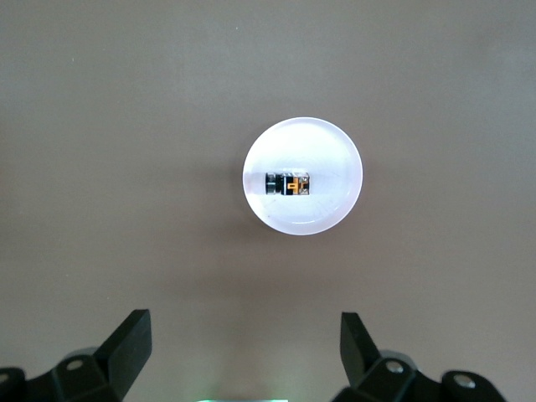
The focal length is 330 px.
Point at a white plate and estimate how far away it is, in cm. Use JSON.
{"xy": [310, 146], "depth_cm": 49.6}
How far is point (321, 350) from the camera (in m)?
0.599
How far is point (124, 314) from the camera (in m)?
0.571
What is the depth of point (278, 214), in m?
0.523
